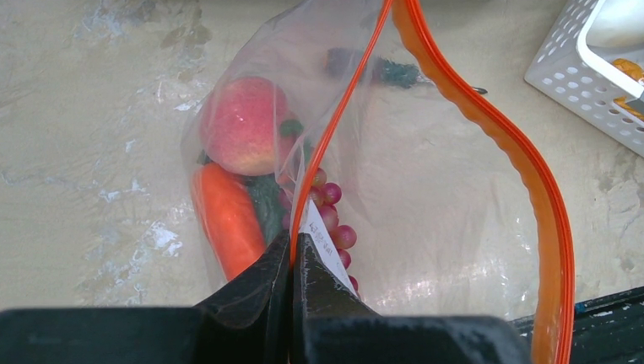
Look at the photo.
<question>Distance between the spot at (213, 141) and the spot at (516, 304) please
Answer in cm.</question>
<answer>31.4 centimeters</answer>
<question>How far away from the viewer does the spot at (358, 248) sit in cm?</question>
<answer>33.9 centimeters</answer>
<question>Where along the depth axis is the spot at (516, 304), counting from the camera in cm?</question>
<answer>35.0 centimeters</answer>
